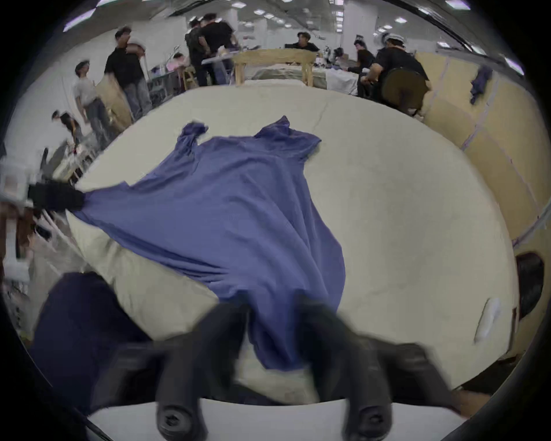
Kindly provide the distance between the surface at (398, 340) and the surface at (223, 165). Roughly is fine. 40 centimetres
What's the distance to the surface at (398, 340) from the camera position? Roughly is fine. 14 centimetres
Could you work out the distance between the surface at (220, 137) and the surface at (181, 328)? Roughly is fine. 38 centimetres
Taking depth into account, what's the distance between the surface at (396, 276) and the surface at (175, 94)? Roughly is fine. 498 centimetres
